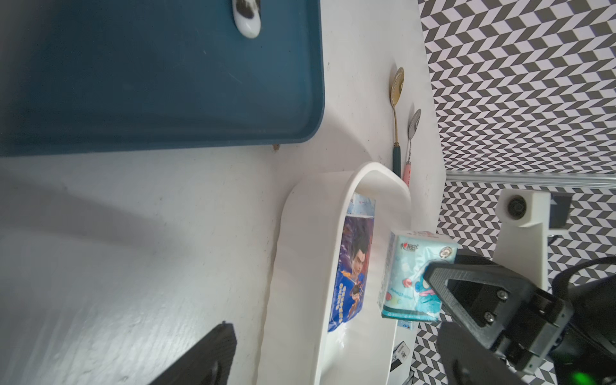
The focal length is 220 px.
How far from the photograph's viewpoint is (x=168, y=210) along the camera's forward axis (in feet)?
0.378

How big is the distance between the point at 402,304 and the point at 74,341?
0.204 metres

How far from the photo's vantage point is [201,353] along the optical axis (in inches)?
2.89

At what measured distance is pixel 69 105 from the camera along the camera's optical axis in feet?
0.271

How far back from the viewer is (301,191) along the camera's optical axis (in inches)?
6.74

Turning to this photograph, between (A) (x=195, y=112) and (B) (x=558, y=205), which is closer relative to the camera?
(A) (x=195, y=112)

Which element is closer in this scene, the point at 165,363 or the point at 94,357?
the point at 94,357

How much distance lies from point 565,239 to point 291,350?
94.0 cm

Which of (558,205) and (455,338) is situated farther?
(558,205)

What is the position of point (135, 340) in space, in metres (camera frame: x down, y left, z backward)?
(0.066, 0.097, -0.111)

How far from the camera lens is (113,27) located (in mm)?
90

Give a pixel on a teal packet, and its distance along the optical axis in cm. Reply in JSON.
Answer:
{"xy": [413, 276], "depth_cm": 18.7}

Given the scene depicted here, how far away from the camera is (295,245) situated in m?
0.163

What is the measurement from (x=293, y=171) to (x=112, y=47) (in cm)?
12.0

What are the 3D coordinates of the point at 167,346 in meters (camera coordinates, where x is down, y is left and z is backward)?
(0.077, 0.089, -0.123)

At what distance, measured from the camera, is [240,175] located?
14.7 cm

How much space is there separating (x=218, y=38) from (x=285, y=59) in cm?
5.1

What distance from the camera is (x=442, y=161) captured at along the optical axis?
75.8cm
